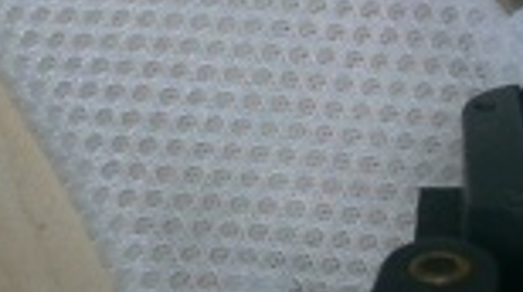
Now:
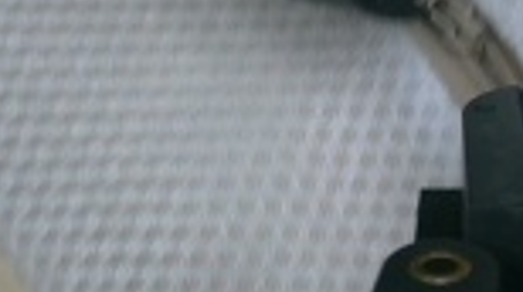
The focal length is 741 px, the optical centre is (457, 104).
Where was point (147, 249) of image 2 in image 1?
[166, 114]
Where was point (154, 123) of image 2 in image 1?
out of view
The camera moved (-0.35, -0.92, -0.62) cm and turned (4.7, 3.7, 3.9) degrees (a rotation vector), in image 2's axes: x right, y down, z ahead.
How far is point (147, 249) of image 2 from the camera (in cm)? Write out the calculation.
Same point in image 1: (166, 114)
Lens distortion: small
With the camera's turn undone = (166, 114) rotated by (-4.7, -3.7, -3.9) degrees = (111, 198)
Shift in y = 198 - 249 = -51 px
Pixels from centre = 198 - 104 = 94 px
Depth = (focal length * move down - pixels from centre * move ahead) / shift = (741 * (-0.92) - 94 * (-0.62)) / (-51) = (-681.72 - (-58.28)) / (-51) = -623.44 / (-51) = 12.2 cm
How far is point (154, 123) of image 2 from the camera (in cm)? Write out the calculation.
Same point in image 1: out of view, so can't triangulate
Depth by eye ~ 12.2 cm
